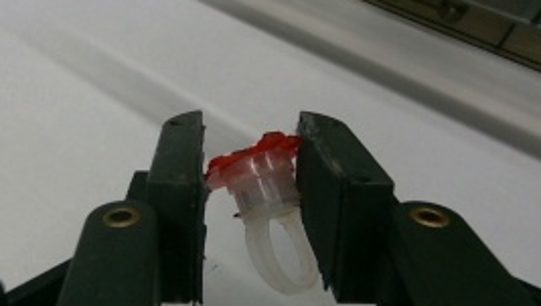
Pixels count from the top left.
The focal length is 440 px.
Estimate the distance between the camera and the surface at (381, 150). 16.8 cm
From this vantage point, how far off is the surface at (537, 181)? 16.6 cm
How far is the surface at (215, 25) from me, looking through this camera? 20.1 cm
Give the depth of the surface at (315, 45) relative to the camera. 19.7 cm
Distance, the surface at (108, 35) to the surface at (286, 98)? 8.8 cm
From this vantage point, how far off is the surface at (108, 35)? 19.3 cm
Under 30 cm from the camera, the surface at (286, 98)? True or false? true
